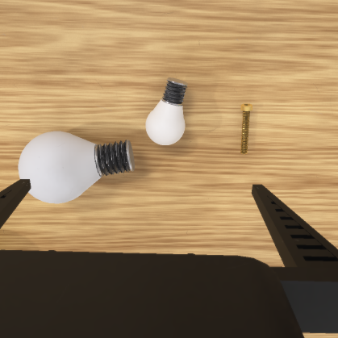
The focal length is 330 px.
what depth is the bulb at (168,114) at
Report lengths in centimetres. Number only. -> 24.6
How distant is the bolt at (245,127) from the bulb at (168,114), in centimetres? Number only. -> 7.0
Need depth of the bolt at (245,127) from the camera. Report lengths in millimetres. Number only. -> 273
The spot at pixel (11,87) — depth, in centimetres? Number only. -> 25.8
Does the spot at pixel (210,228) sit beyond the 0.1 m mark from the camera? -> yep
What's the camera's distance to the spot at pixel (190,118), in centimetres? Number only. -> 27.6
